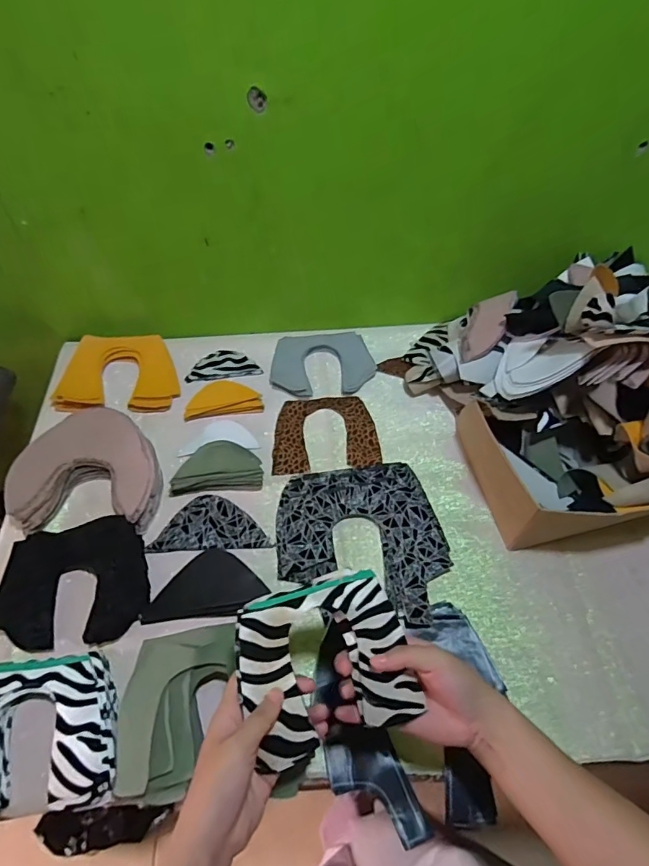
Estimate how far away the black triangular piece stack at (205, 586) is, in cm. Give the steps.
Endpoints: (143, 625), (242, 562)
Real size ≈ 13.9 cm
Apparent size = √((242 - 143)² + (625 - 562)²) = 117 px
Focal length ≈ 490 px
Distance = focal length × real size / apparent size = 490 × 13.9 / 117 = 58.2 cm
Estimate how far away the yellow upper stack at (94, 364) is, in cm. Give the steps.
Endpoints: (52, 394), (180, 394)
Real size ≈ 19.3 cm
Apparent size = 180 - 52 = 128 px
Distance = focal length × real size / apparent size = 490 × 19.3 / 128 = 73.9 cm
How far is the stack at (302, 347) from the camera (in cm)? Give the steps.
Endpoints: (269, 374), (377, 366)
Real size ≈ 16.6 cm
Apparent size = √((377 - 269)² + (374 - 366)²) = 108 px
Distance = focal length × real size / apparent size = 490 × 16.6 / 108 = 75.3 cm
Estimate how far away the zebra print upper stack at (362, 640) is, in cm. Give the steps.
Endpoints: (239, 697), (406, 639)
Real size ≈ 14.8 cm
Apparent size = √((406 - 239)² + (697 - 639)²) = 177 px
Distance = focal length × real size / apparent size = 490 × 14.8 / 177 = 41.0 cm
